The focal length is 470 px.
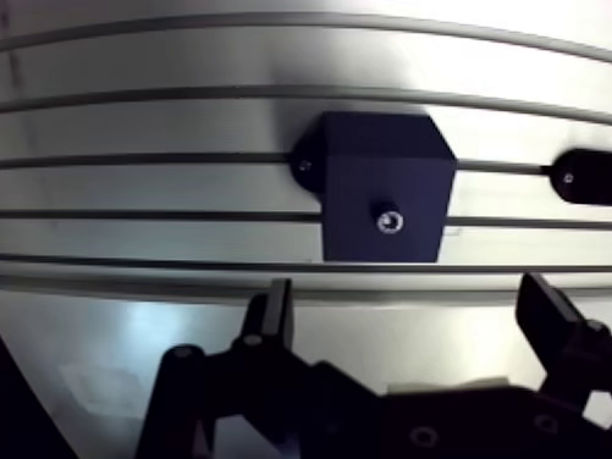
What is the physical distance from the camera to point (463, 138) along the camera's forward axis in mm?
318

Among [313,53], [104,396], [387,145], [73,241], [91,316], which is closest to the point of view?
[387,145]

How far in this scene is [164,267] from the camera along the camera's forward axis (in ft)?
1.29

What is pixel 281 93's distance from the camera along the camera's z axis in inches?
12.14

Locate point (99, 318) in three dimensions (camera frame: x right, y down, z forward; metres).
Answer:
(-0.198, 0.084, 0.413)

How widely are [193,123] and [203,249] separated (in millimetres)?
110

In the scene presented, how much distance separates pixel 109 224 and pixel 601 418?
2.134 ft

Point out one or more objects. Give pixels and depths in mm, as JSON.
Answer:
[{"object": "small black holder", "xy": [599, 178], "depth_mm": 310}, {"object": "dark blue block", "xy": [381, 183], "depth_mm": 264}, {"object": "bolt", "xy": [390, 222], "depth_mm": 274}, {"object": "slotted table", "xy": [116, 136], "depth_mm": 321}]

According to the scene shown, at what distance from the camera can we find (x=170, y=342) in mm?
429

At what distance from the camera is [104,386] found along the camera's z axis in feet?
1.57

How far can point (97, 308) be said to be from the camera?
0.40m

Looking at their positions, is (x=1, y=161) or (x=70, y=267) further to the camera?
(x=70, y=267)

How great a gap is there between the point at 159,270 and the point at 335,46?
0.24 metres

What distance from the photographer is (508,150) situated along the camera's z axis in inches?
12.68

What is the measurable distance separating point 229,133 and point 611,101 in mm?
289

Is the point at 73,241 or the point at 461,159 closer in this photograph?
the point at 461,159

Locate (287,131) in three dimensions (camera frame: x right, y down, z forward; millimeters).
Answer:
(-13, -68, 319)

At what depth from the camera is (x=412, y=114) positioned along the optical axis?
309mm
